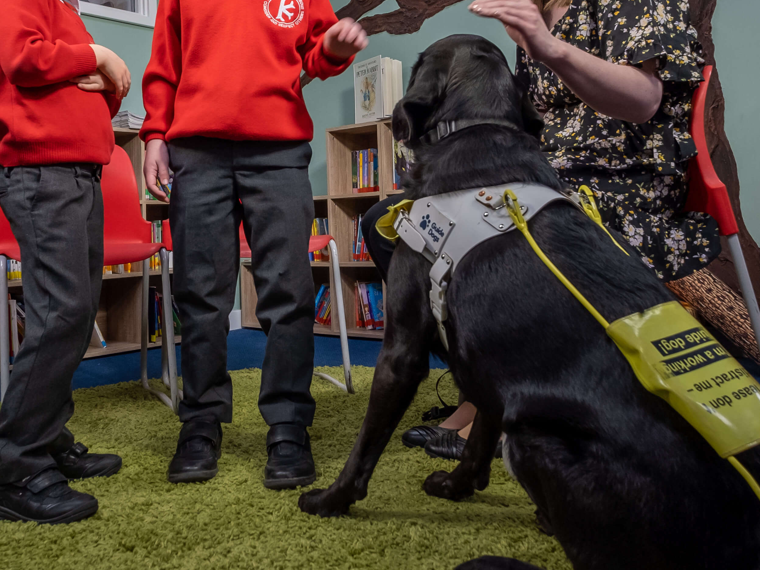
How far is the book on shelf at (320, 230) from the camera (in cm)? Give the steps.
Edge pixels: (318, 217), (318, 260)
Actual span ≈ 26.6 cm
Apparent span = 260 - 217 = 43 px
Focal length ≈ 680 px
Depth = focal length · actual span / apparent span = 680 · 26.6 / 43 = 420.7 cm
